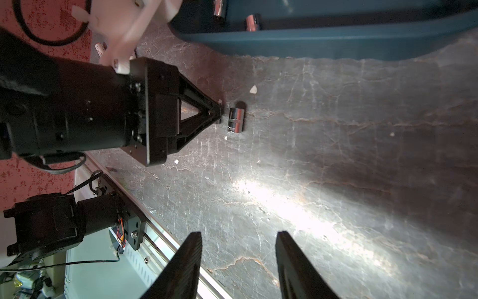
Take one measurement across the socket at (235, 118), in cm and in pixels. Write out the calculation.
Physical span ≈ 2.5 cm
Edges: (234, 132), (237, 108)
Span in the image = √((237 - 234)² + (132 - 108)²) = 24 px
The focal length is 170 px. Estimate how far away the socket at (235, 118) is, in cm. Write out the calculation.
Depth = focal length · physical span / span in the image = 170 · 2.5 / 24 = 17.7 cm
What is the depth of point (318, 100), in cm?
15.3
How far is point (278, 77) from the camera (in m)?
0.172
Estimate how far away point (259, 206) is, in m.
0.189
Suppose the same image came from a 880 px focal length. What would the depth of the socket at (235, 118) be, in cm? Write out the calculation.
Depth = focal length · physical span / span in the image = 880 · 2.5 / 24 = 91.7 cm
